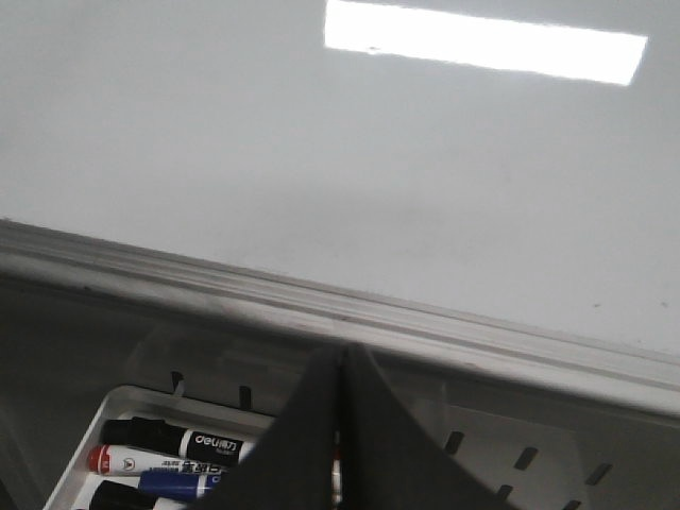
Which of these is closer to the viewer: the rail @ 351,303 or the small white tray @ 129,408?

The rail.

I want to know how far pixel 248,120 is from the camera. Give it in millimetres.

202 millimetres.

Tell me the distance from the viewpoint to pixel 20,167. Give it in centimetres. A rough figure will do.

20 centimetres.

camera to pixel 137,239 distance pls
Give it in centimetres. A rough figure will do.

20 centimetres.

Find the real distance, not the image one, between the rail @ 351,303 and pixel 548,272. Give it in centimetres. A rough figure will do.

7 centimetres.

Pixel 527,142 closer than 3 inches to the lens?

No.

